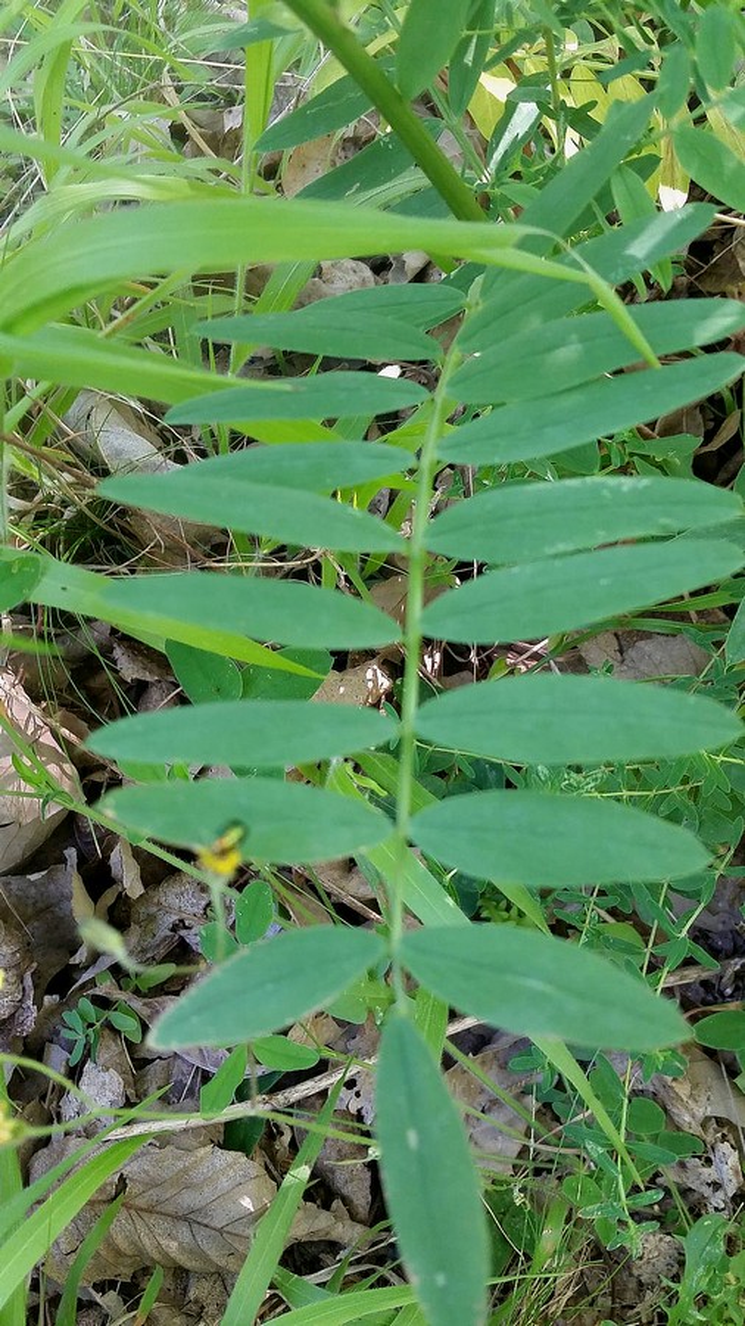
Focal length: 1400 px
the green leaflet at (246, 732) maximum length: 4.6 cm
the green leaflet at (246, 732) physical width: 1.0 cm
the plant stem at (411, 641) observed depth: 22.9 cm
distance camera to the green leaflet at (246, 732): 20.8 cm
